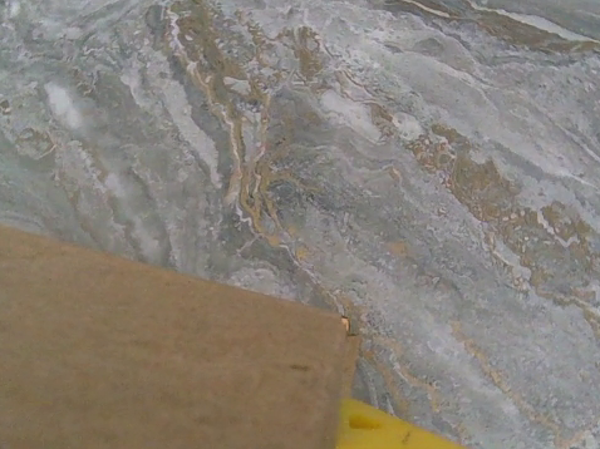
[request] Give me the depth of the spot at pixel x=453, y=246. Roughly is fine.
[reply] 24 centimetres
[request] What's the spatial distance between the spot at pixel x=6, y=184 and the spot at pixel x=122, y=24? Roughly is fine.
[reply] 11 centimetres
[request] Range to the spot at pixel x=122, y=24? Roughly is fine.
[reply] 28 centimetres
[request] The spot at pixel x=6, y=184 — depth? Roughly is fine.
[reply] 27 centimetres
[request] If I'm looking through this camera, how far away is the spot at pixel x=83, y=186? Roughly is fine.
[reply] 26 centimetres
